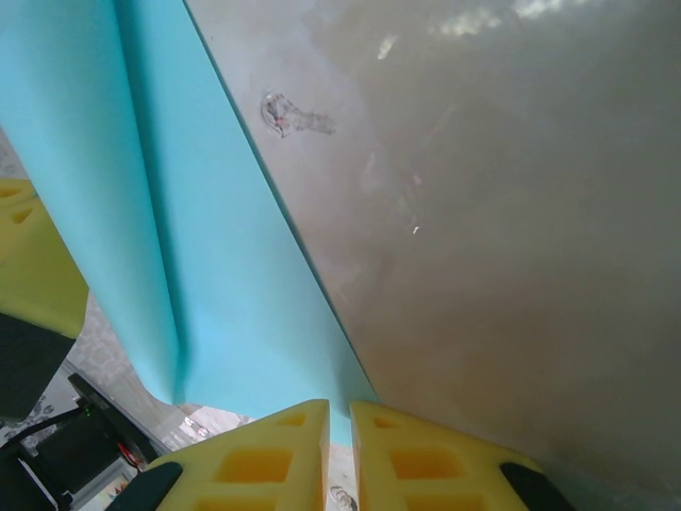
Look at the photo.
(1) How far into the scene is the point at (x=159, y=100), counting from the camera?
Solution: roughly 0.077 metres
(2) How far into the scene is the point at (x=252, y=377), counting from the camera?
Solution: roughly 0.115 metres
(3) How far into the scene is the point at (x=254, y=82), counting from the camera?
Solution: roughly 0.060 metres
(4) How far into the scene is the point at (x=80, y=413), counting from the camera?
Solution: roughly 0.409 metres
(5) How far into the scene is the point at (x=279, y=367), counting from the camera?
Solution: roughly 0.102 metres
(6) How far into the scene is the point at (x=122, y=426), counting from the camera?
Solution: roughly 0.392 metres
